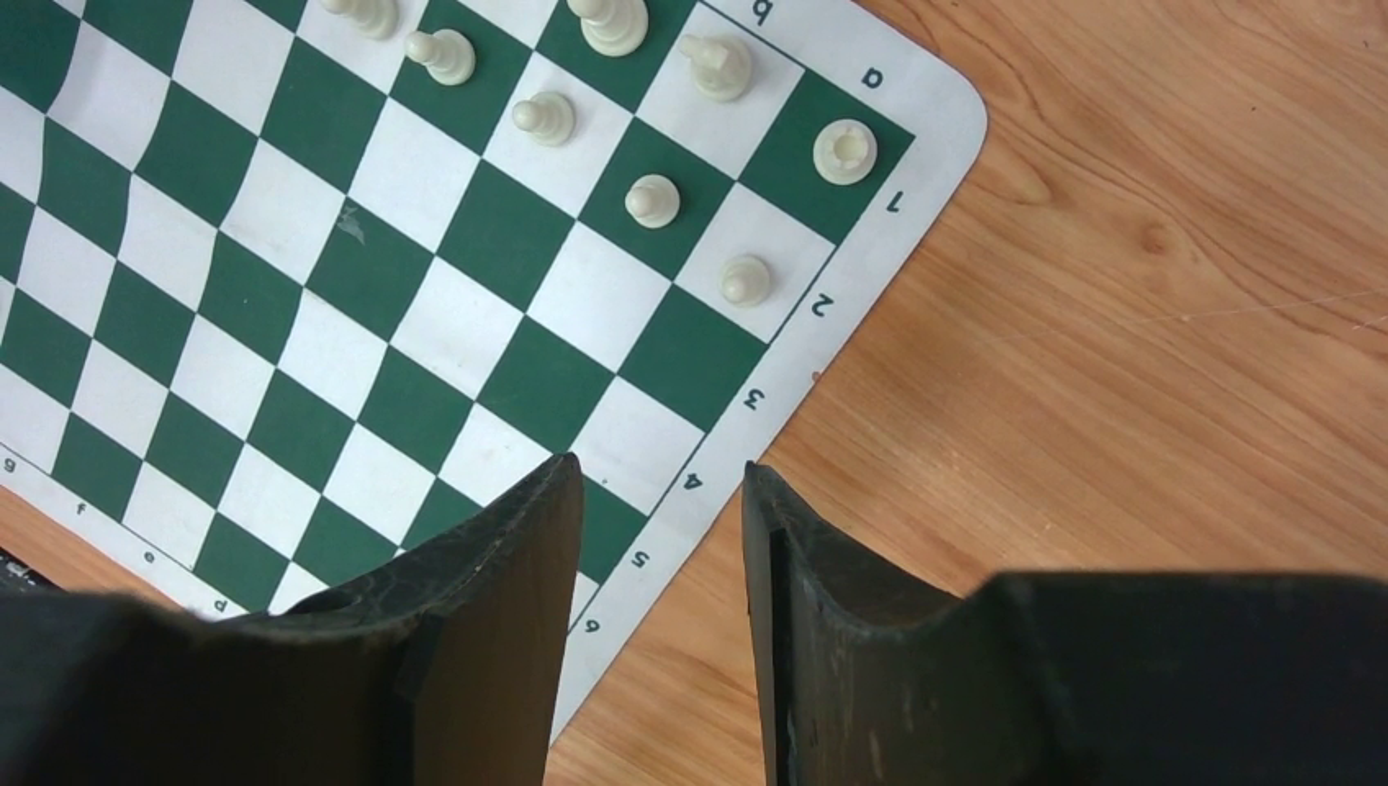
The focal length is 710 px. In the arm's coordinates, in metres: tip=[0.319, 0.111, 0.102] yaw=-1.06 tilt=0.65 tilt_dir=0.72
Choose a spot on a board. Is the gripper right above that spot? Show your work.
Board: at (349, 307)
Spot straight below the gripper: (715, 382)
Gap right in the image ≈ -0.131 m
Gap up in the image ≈ 0.023 m
Image right, in the arm's axes = (cos(yaw), sin(yaw)) = (cos(-1.06), sin(-1.06)) = (0.489, -0.872)
Image up, in the arm's axes = (-sin(yaw), cos(yaw)) = (0.872, 0.489)
Move = gap right × image right + gap up × image up = -0.131 × (0.489, -0.872) + 0.023 × (0.872, 0.489) = (-0.044, 0.125) m
Goal = tip + move = (0.319, 0.111) + (-0.044, 0.125) = (0.275, 0.236) m
Distance to move = √((-0.044)² + 0.125²) = 0.133 m
Lined up (within 0.02 m)? 0.133 ≥ 0.02, so no
